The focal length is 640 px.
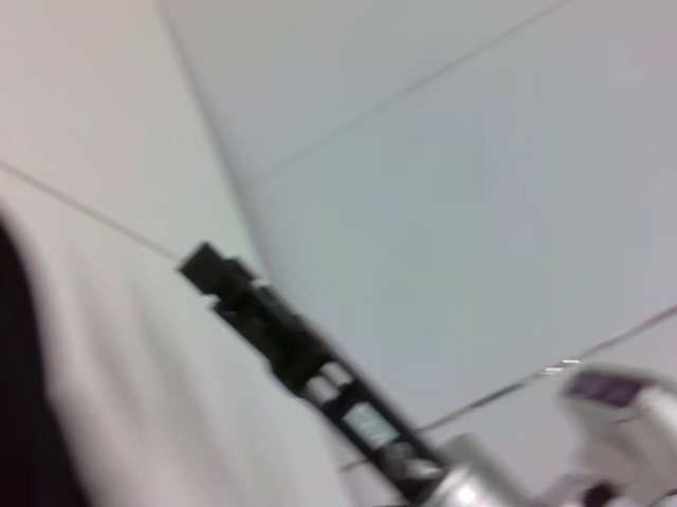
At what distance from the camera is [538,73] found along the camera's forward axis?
0.701 metres

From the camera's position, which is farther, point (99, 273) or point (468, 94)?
point (468, 94)

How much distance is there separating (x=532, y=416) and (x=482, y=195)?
0.232 metres

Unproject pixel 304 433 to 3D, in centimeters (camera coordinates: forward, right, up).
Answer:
(60.5, -2.5, -16.5)

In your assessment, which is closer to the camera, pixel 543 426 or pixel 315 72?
pixel 543 426

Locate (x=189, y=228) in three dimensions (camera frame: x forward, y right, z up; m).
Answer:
(0.577, -0.126, 0.026)

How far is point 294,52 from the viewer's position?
0.802m

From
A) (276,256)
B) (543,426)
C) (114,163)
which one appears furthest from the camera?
(276,256)

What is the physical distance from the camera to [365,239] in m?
0.724

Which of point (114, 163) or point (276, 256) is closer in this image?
point (114, 163)

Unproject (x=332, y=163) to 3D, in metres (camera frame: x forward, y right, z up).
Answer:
(0.756, 0.002, 0.111)

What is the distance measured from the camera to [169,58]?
2.608ft

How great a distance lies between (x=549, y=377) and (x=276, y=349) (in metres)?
0.385

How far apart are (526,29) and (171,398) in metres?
0.558

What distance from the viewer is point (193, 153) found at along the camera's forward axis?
2.290 ft

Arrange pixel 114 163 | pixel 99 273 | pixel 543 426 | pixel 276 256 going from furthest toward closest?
1. pixel 276 256
2. pixel 543 426
3. pixel 114 163
4. pixel 99 273

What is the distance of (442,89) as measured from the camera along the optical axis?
73.2 centimetres

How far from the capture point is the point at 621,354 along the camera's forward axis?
61.9 cm

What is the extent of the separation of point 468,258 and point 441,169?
0.346ft

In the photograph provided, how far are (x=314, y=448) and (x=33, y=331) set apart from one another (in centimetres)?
36.8

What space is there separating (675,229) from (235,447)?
1.519 ft

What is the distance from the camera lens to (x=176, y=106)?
721 mm

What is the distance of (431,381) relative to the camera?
0.667m
